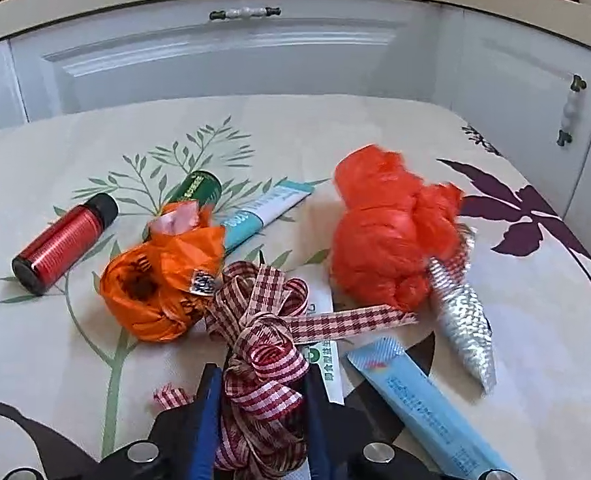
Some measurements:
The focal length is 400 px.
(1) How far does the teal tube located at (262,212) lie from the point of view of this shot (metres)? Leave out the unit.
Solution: 0.214
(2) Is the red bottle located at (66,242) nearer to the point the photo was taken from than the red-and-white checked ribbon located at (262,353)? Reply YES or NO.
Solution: NO
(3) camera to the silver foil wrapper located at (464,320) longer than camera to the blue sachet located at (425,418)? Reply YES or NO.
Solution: YES
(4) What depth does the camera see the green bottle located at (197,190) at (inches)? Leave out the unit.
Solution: 8.3
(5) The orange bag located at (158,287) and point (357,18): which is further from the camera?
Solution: point (357,18)
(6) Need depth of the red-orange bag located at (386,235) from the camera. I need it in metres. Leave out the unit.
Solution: 0.157
